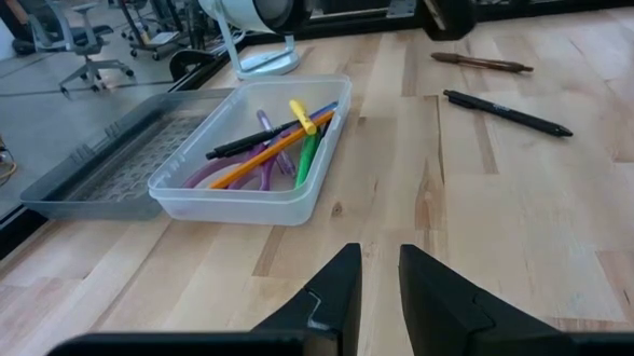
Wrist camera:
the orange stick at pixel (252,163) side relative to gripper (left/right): Left
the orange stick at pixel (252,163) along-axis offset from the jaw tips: 0.191m
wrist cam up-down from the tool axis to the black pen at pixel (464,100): 0.025m up
